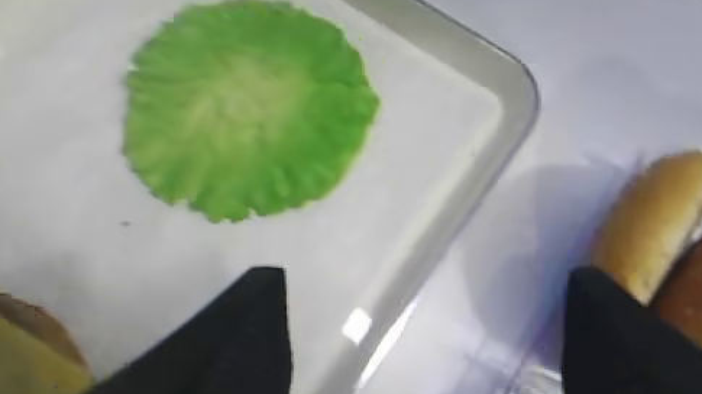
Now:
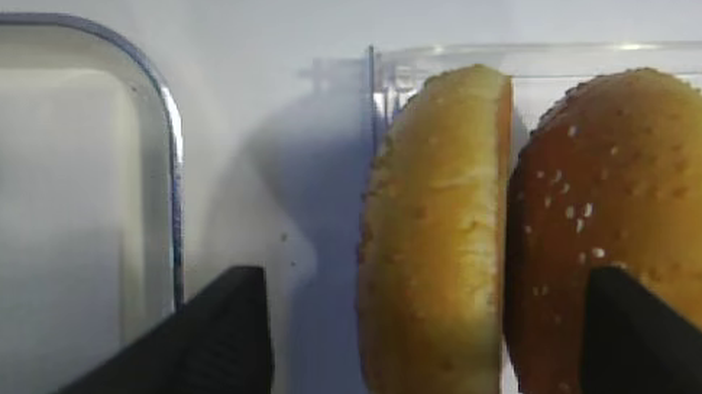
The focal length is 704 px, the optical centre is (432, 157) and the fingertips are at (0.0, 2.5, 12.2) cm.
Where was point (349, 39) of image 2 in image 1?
[619, 149]
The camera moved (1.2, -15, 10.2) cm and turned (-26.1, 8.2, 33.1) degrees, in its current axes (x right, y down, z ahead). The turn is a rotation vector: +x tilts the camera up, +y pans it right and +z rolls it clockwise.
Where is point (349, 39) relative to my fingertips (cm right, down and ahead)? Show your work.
In image 1: (619, 149)
Lens distortion: small
Corrected for the turn = (619, 149) rotated by (26.1, -8.2, -33.1) degrees = (400, -264)
Shift in y = -264 − 39 = -303 px
Pixels from centre = -264 − 157 = -421 px
Depth = (focal length × move down − pixels from centre × move ahead) ÷ shift = (704 × (-15) − (-421) × 10.2) ÷ (-303) = (-10560 − (-4294.2)) ÷ (-303) = -6265.8 ÷ (-303) = 20.7 cm
Right of the camera = (x − centre x) × depth ÷ focal length = (349 − 432) × 20.7 ÷ 704 = -2.4 cm
Down from the camera = (y − centre y) × depth ÷ focal length = (39 − 157) × 20.7 ÷ 704 = -3.5 cm
From the fingertips = (right, down, depth) − fingertips = (-2.4, -3.5, 20.7) − (0.0, 2.5, 12.2) = (-2.4, -6.0, 8.5) cm
Between the fingers? no
